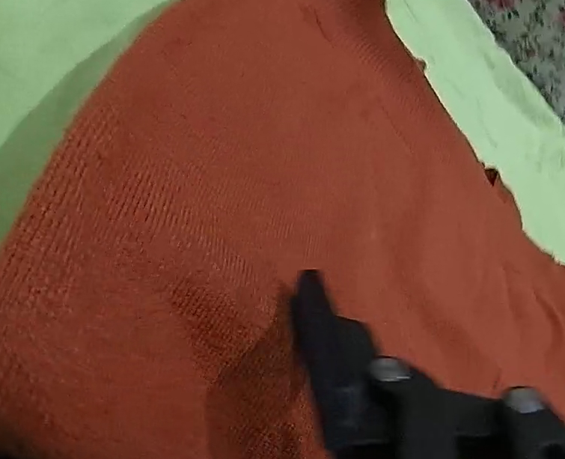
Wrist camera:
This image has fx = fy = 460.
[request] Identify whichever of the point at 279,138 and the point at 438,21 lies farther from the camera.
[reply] The point at 438,21
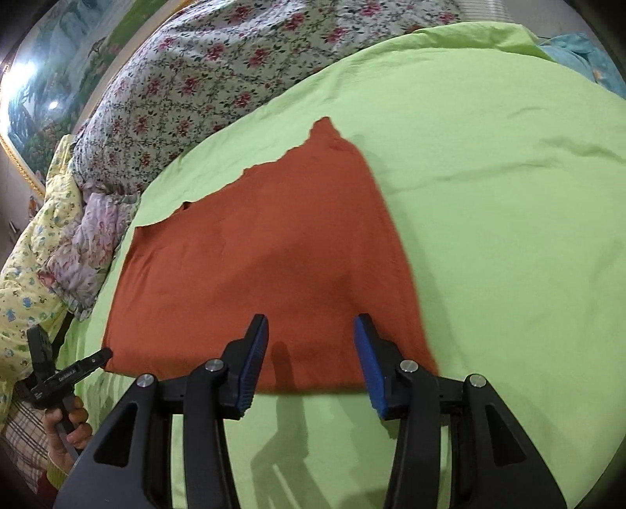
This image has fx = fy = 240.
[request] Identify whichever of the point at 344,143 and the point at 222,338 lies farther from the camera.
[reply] The point at 344,143
